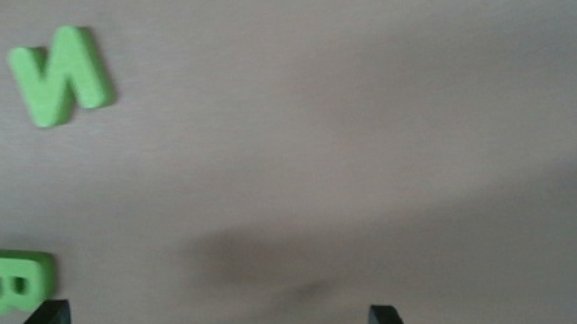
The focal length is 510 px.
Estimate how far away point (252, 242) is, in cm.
19.3
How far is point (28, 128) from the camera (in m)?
0.201
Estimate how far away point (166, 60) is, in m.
0.189
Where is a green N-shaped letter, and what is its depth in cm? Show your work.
Location: (67, 74)
Endpoints: (21, 92), (99, 60)
Span in the image = sqrt((99 - 21)**2 + (92 - 60)**2) = 84 px
Real span ~ 3.2 cm
Distance from the camera = focal length * real span / span in the image = 510 * 3.2 / 84 = 19.4 cm
